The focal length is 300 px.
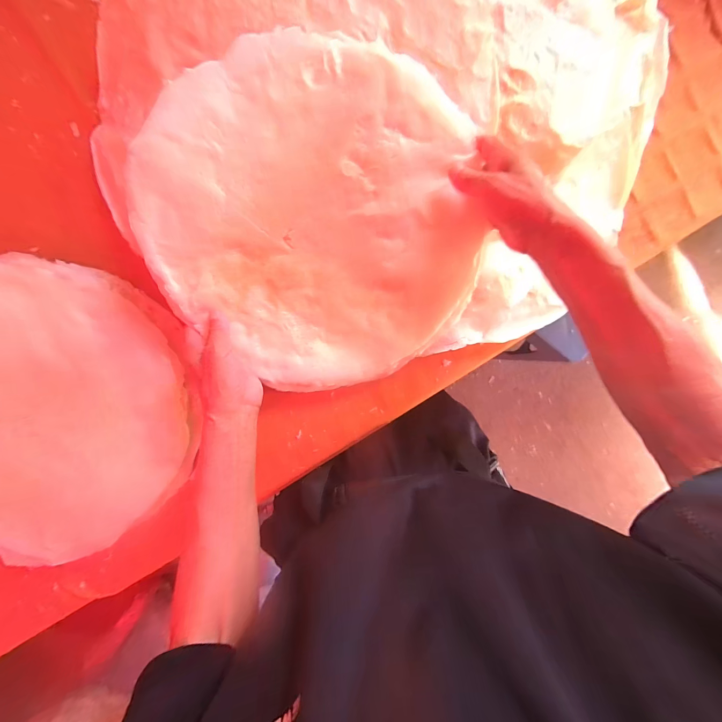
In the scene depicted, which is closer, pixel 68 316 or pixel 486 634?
pixel 486 634

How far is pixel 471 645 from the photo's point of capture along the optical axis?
16.4 cm

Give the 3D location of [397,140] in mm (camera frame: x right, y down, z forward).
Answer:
(39, -237, 325)

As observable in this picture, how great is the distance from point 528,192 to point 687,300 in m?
1.762

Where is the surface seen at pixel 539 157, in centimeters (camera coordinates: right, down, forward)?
(22.1, -25.1, 37.5)

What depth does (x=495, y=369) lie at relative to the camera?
133.6 centimetres

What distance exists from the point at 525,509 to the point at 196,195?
43.2 cm

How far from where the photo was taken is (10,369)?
36.7 cm

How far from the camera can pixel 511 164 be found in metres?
0.281

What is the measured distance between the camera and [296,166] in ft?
1.078

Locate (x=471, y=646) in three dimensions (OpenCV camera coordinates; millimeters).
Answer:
(60, 154, 164)

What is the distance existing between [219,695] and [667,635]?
271 millimetres

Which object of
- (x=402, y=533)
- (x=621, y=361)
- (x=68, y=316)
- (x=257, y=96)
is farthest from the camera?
(x=68, y=316)

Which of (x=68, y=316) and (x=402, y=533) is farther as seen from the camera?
(x=68, y=316)

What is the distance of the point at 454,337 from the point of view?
1.364 feet

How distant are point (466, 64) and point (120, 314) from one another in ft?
1.643

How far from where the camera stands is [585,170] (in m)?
0.396

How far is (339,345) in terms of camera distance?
38.6 cm

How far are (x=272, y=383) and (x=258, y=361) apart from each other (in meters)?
0.034

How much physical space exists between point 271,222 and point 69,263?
0.261 metres

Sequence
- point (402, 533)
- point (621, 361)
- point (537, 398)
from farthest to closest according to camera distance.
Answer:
point (537, 398), point (621, 361), point (402, 533)

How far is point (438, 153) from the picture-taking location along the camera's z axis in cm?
32.5

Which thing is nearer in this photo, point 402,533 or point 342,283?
point 402,533
